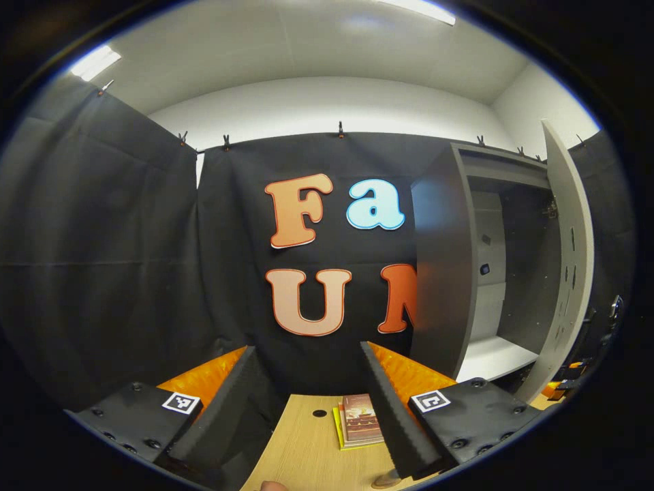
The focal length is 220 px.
Question: Depth of pixel (x=398, y=299) from the viewer? Roughly is fine.
Answer: 78 centimeters

Question: For this image, determine the depth of pixel (x=312, y=382). Roughly is fine.
Answer: 80 centimeters

Question: ok so pixel (x=349, y=255) and pixel (x=426, y=249), which one is further away from the camera in this shot
Answer: pixel (x=349, y=255)

Question: How far off is pixel (x=466, y=245) from whoever took this picture? Roughly is fine.
Answer: 37 centimeters

